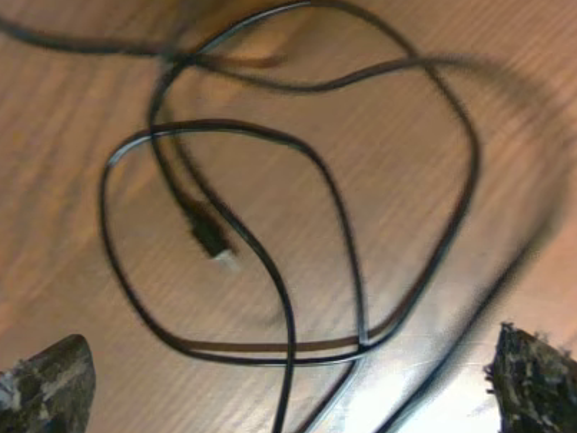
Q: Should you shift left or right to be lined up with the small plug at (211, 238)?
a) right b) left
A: b
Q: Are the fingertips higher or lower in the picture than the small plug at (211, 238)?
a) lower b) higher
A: a
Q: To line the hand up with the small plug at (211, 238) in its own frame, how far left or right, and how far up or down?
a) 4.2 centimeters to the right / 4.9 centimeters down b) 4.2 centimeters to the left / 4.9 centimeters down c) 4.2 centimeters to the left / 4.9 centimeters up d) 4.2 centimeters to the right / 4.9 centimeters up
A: b
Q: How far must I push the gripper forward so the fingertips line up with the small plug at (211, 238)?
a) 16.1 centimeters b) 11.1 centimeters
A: a
